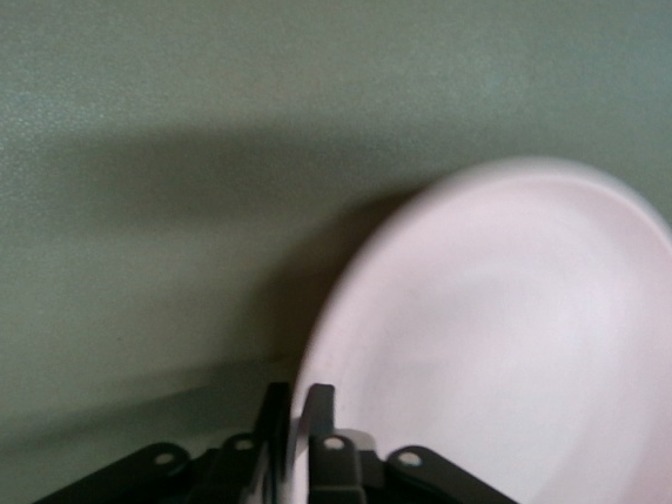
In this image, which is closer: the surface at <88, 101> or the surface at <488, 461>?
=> The surface at <88, 101>
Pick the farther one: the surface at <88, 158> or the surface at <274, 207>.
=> The surface at <274, 207>
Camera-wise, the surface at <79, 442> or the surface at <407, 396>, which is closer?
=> The surface at <79, 442>
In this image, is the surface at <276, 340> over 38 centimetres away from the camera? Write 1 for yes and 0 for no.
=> 0
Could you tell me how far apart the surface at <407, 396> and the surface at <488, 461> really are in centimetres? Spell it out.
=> Five centimetres
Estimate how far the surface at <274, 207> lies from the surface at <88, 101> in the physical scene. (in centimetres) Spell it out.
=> Six centimetres
